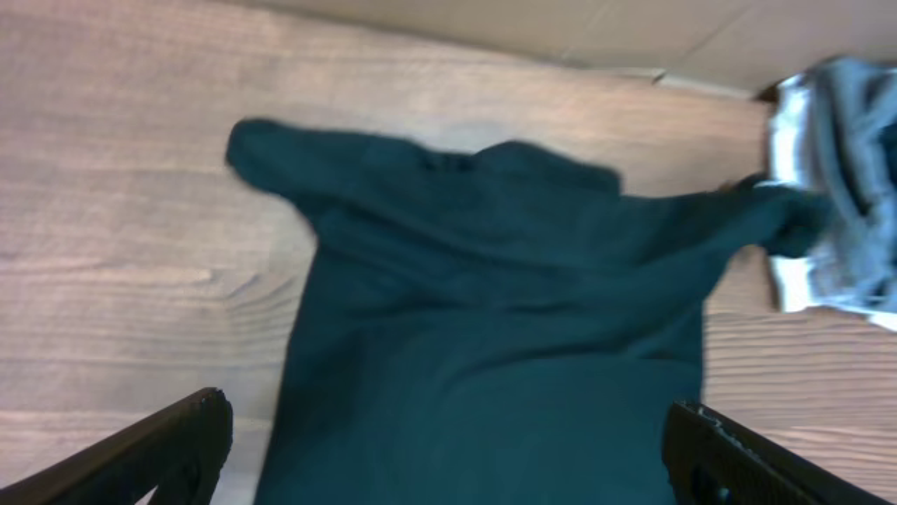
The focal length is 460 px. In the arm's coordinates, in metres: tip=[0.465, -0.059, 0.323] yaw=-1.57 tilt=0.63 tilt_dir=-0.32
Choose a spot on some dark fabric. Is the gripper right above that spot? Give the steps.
Dark fabric: pixel (494, 352)
Spot straight below the gripper: (366, 339)
Gap right in the image ≈ 0.120 m
Gap up in the image ≈ -0.013 m
Image right, in the arm's axes = (cos(yaw), sin(yaw)) = (cos(-1.57), sin(-1.57)) = (0.001, -1.000)
Image up, in the arm's axes = (-sin(yaw), cos(yaw)) = (1.000, 0.001)
Move = gap right * image right + gap up * image up = 0.120 * (0.001, -1.000) + (-0.013) * (1.000, 0.001) = (-0.013, -0.120) m
Target = tip + move = (0.465, -0.059) + (-0.013, -0.120) = (0.452, -0.179) m
Length of the move = sqrt((-0.013)^2 + (-0.120)^2) = 0.121 m
Lined up (within 0.02 m)? 0.121 >= 0.02, so no
